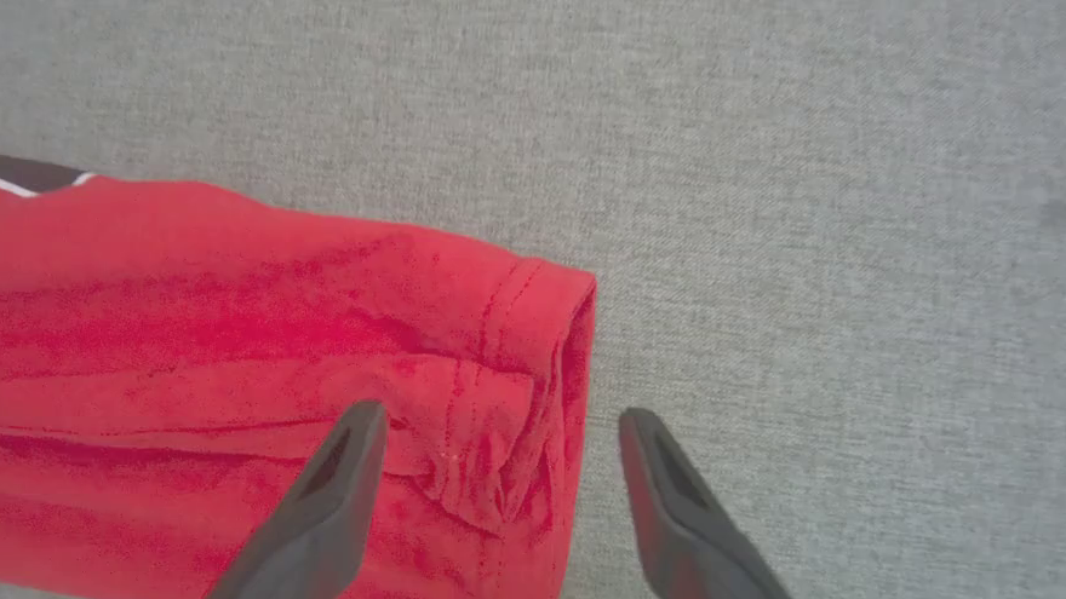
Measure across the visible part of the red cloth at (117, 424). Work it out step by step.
Real size ≈ 11.6 cm
Edge pixels: (82, 596), (168, 183)
Size in pixels = √((168 - 82)² + (596 - 183)²) = 422 px
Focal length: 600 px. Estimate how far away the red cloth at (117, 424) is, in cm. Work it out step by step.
Distance = focal length × real size / size in pixels = 600 × 11.6 / 422 = 16.5 cm
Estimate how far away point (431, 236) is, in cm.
14.2
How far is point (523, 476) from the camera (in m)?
0.139
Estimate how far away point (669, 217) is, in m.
0.155
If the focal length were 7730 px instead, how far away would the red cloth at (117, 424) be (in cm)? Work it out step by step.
Distance = focal length × real size / size in pixels = 7730 × 11.6 / 422 = 212.5 cm
